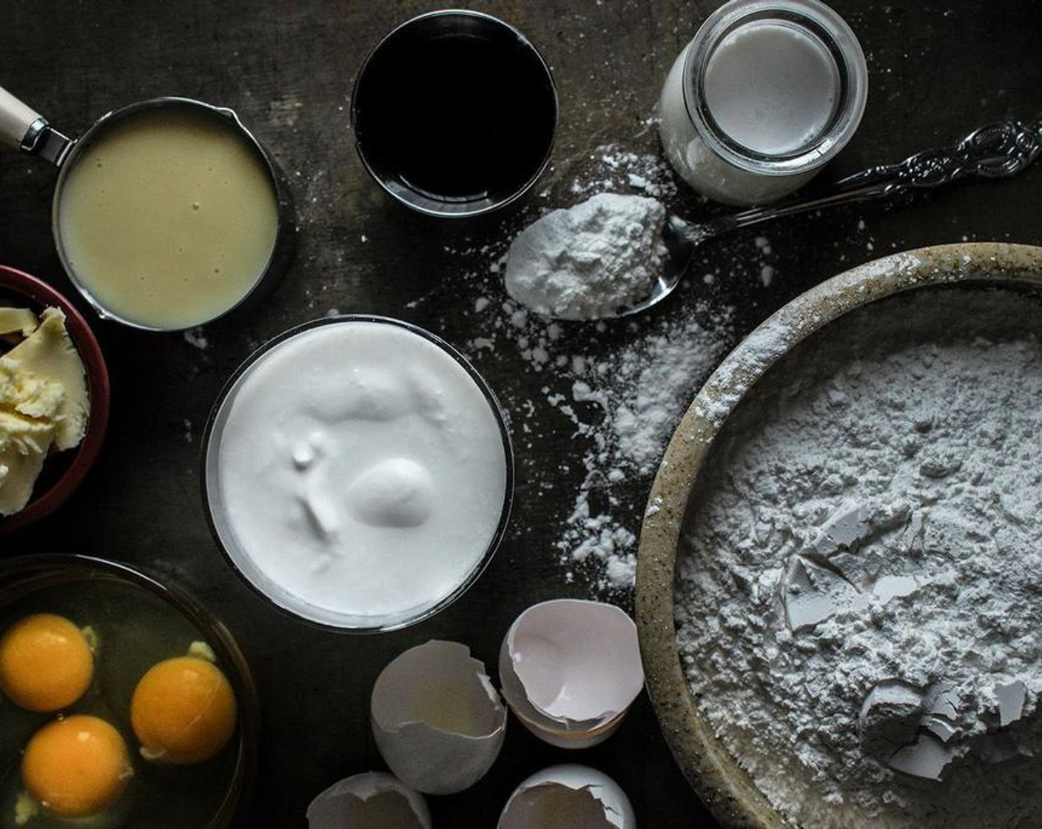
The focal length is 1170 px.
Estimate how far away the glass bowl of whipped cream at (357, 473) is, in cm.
36.2
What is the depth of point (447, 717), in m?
0.39
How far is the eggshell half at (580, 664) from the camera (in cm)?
38.9
